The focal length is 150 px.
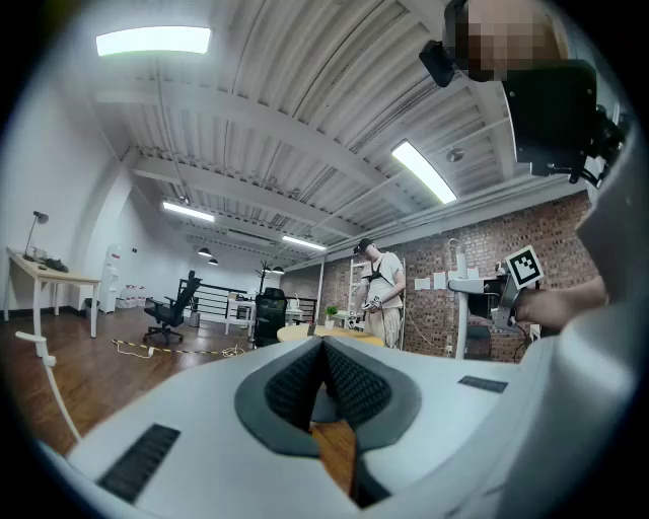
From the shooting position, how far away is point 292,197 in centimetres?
343.7

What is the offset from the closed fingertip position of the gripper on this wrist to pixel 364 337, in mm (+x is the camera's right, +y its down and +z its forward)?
(446, 895, 1472)

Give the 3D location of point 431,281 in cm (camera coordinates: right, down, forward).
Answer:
(222.0, 57.9, 278.4)

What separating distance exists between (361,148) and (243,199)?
2.46m

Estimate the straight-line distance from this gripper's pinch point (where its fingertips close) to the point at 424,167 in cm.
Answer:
204.8

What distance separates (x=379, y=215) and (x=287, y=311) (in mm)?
3276

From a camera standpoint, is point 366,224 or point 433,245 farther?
point 366,224

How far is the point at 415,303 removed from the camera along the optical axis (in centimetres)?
296.3

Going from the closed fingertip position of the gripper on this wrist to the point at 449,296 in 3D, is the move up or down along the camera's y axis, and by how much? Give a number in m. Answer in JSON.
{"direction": "down", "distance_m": 0.769}

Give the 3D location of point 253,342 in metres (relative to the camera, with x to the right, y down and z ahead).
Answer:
(-1.638, 2.042, 3.055)

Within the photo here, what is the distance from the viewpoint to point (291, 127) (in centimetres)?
159.5

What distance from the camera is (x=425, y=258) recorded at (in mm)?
3012

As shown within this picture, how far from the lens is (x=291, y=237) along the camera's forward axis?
4204mm

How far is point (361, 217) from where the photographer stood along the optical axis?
4.03 metres

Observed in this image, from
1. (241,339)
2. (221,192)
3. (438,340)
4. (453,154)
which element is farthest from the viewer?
(241,339)

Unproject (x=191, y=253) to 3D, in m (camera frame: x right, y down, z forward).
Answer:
(-5.630, 0.020, 5.299)

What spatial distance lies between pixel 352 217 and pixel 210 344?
4450 mm

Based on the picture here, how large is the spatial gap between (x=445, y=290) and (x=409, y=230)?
1657 millimetres

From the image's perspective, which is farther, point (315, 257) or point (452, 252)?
point (315, 257)

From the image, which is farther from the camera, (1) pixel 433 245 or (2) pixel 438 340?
(1) pixel 433 245

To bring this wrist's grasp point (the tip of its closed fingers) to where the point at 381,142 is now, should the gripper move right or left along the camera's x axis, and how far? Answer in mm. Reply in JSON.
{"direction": "right", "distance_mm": 822}

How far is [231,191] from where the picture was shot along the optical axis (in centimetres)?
276.0

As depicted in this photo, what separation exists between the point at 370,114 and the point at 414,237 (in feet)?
9.14

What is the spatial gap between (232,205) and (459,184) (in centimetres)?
545.0

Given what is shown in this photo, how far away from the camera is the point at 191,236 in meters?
5.33

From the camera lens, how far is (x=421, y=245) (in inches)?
124.19

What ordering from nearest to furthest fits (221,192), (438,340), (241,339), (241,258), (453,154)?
(453,154)
(438,340)
(221,192)
(241,339)
(241,258)
